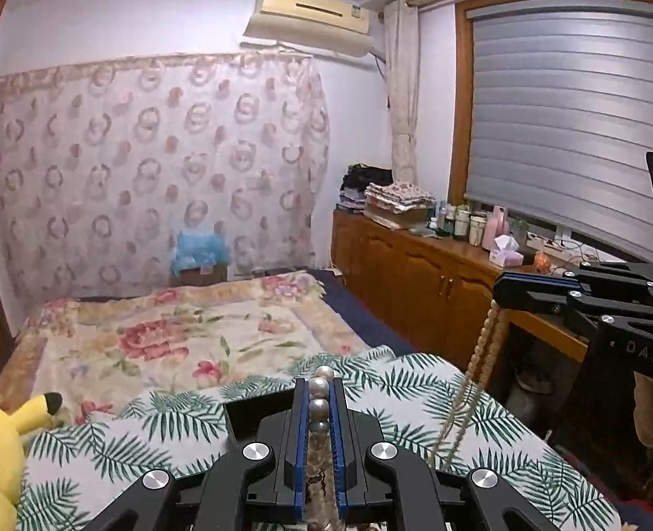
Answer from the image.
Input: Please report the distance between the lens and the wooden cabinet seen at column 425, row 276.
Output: I'd say 166 cm.
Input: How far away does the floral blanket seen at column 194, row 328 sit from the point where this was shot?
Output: Looks like 111 cm.
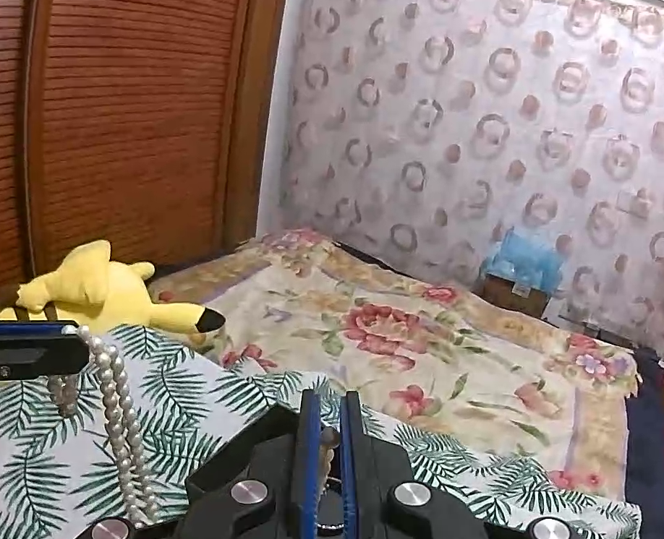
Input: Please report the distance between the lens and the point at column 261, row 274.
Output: I'd say 137 cm.
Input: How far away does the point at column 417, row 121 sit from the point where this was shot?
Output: Looks like 206 cm.
